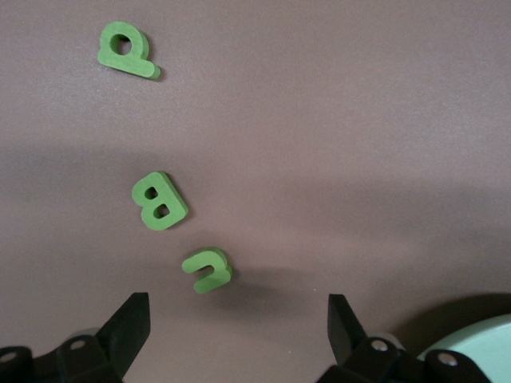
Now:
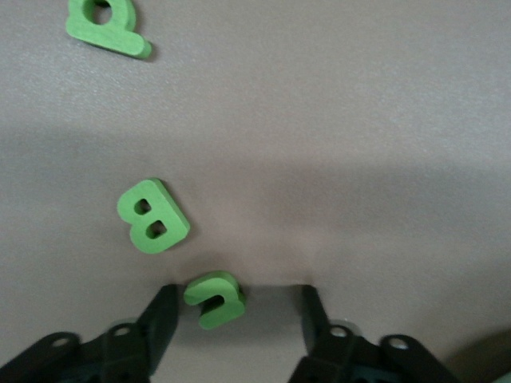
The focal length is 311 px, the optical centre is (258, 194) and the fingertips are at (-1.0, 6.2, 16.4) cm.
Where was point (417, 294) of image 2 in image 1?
[374, 269]
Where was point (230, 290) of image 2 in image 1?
[219, 262]
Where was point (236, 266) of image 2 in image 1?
[225, 243]
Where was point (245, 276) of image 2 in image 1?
[232, 251]
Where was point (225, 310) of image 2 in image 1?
[215, 278]
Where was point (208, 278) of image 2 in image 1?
[202, 252]
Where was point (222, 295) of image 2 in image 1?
[212, 265]
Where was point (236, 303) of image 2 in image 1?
[224, 272]
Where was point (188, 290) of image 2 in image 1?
[185, 261]
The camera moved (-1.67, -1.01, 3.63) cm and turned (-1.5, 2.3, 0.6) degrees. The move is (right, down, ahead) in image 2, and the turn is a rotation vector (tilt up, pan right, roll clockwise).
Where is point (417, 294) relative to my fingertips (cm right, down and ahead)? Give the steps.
Match in image 1: (374, 269)
Lens distortion: small
With the camera's turn undone = (374, 269) rotated by (1.5, -2.3, -0.6) degrees = (360, 258)
Shift in x = 360 - 417 = -57 px
Pixels from centre = 360 - 258 = 102 px
Depth = (focal length × move right - pixels from centre × move ahead) / shift = (311 × (-1.67) - 102 × 3.63) / (-57) = (-519.37 - 370.26) / (-57) = -889.63 / (-57) = 15.6 cm
Right of the camera = (x - centre x) × depth / focal length = (417 - 258) × 15.6 / 311 = 8.0 cm
Down from the camera = (y - centre y) × depth / focal length = (294 - 194) × 15.6 / 311 = 5.0 cm
From the fingertips = (right, down, depth) - fingertips = (8.0, 5.0, 15.6) - (-1.0, 6.2, 16.4) = (9.0, -1.2, -0.8) cm
Would closing now pinch that exact spot? no
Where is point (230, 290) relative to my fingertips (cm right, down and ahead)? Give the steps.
Match in image 1: (219, 262)
Lens distortion: small
With the camera's turn undone = (219, 262) rotated by (1.5, -2.3, -0.6) degrees = (207, 254)
Shift in y = 254 - 290 = -36 px
Pixels from centre = 254 - 194 = 60 px
Depth = (focal length × move down - pixels from centre × move ahead) / shift = (311 × (-1.01) - 60 × 3.63) / (-36) = (-314.11 - 217.8) / (-36) = -531.91 / (-36) = 14.8 cm
Right of the camera = (x - centre x) × depth / focal length = (230 - 258) × 14.8 / 311 = -1.3 cm
Down from the camera = (y - centre y) × depth / focal length = (290 - 194) × 14.8 / 311 = 4.6 cm
From the fingertips = (right, down, depth) - fingertips = (-1.3, 4.6, 14.8) - (-1.0, 6.2, 16.4) = (-0.3, -1.6, -1.6) cm
Would closing now pinch that exact spot? maybe
